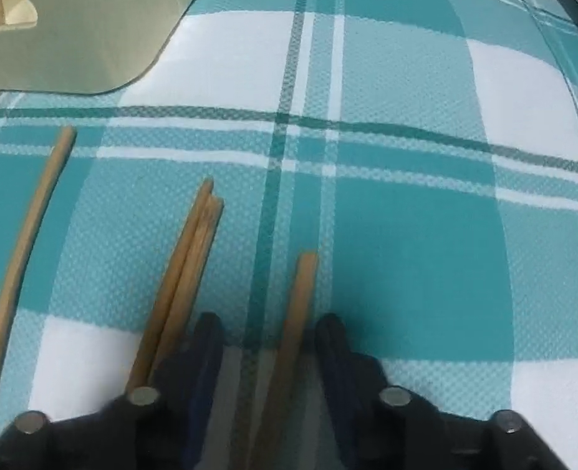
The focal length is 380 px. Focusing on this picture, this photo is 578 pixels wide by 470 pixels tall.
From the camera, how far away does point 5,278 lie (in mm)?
122

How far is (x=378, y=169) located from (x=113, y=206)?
108mm

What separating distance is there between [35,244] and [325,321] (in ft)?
0.386

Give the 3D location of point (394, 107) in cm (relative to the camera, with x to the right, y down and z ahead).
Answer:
(4.9, -5.8, 16.5)

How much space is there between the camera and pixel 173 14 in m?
0.175

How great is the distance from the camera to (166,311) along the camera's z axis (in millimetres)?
125

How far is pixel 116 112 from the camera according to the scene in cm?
15.9

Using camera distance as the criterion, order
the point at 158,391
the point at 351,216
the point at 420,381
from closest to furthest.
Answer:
the point at 158,391 < the point at 420,381 < the point at 351,216

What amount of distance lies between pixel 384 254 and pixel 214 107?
3.76 inches

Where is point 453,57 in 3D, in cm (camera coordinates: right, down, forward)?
(9.3, -9.7, 18.2)

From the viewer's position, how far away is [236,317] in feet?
0.416

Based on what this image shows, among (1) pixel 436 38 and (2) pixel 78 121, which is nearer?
(2) pixel 78 121

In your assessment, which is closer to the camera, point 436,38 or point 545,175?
point 545,175

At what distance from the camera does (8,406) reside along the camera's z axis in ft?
0.348

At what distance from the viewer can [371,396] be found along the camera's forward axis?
0.083 meters

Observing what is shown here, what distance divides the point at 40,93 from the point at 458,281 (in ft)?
0.718

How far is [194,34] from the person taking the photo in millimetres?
181

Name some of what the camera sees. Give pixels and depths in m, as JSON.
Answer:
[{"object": "single chopstick", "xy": [292, 326], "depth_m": 0.126}]
